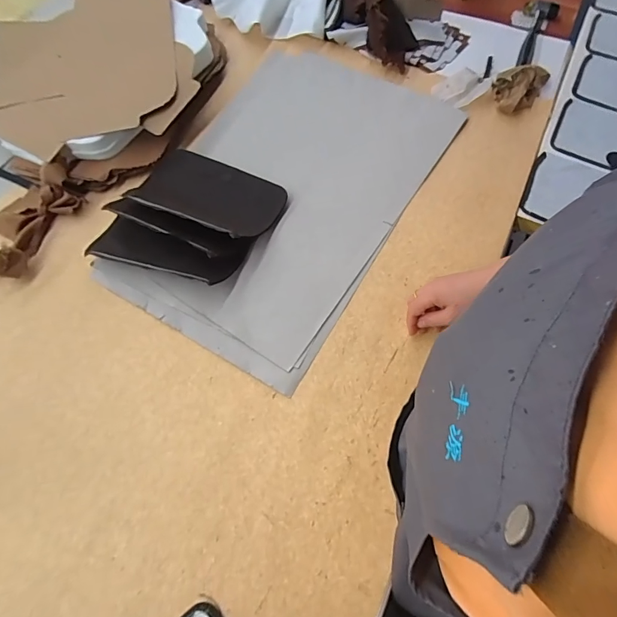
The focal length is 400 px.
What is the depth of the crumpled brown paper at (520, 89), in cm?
73.7
